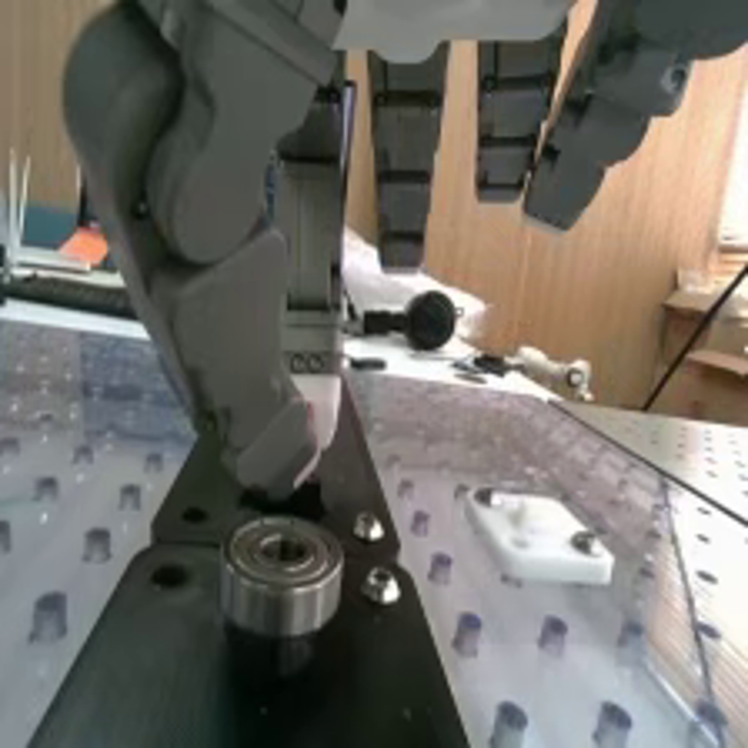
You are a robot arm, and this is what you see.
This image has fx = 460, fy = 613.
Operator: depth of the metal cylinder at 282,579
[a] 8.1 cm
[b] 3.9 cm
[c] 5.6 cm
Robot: [a] 8.1 cm
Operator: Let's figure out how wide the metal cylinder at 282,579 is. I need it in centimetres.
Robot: 2.1 cm
